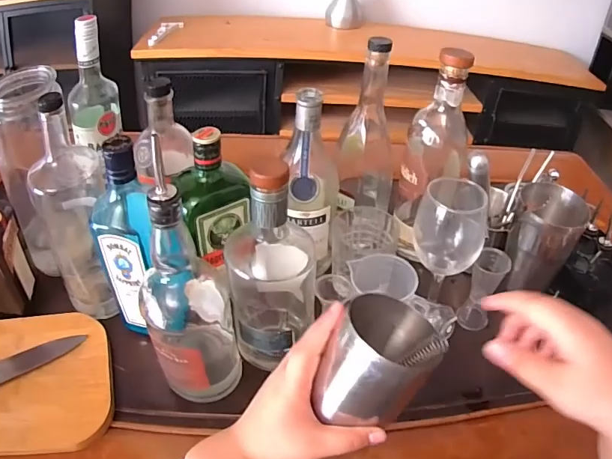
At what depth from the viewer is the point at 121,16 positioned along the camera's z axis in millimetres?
1540

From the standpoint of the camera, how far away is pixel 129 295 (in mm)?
478

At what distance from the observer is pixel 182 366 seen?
41.8 centimetres

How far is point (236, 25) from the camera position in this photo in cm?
152.9

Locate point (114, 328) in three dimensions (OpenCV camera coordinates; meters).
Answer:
(-0.247, 0.123, 0.536)

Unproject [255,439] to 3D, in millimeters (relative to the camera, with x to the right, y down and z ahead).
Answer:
(-49, 164, 339)

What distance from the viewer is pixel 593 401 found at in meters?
0.254

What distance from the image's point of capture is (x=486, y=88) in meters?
1.549

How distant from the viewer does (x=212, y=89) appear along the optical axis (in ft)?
5.057

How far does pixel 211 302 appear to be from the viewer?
451mm

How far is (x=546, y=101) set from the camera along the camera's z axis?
159.2cm
